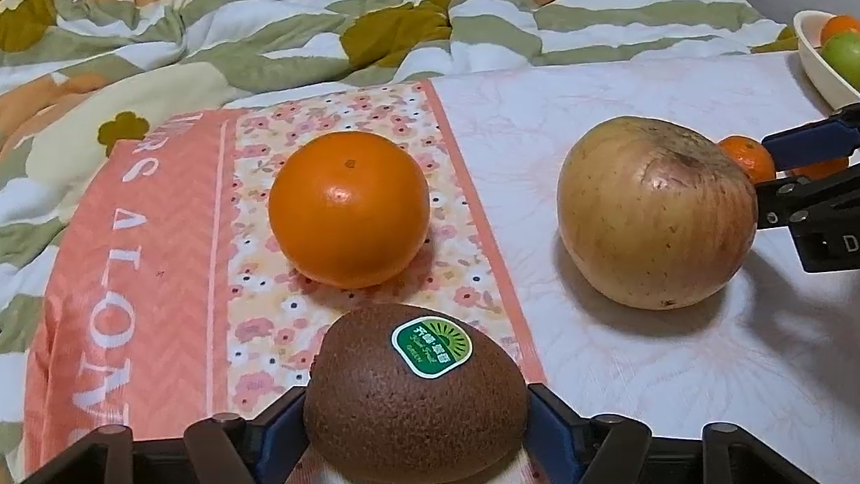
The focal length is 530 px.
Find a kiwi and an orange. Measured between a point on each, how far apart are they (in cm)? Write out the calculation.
Kiwi: at (416, 407), depth: about 12.4 cm
Orange: at (348, 208), depth: about 16.9 cm
Gap in the image plane: about 5.8 cm
Depth gap = 16.9 - 12.4 = 4.5 cm
Straight-line distance = sqrt(gap in the image plane^2 + depth gap^2) = sqrt(5.8^2 + 4.5^2) = 7.3 cm
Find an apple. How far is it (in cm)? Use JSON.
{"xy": [658, 210], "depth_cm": 14.2}
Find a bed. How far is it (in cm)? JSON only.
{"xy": [658, 87], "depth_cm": 27.3}
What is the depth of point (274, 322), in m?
0.190
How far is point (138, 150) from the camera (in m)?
0.256
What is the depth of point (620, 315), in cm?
18.5
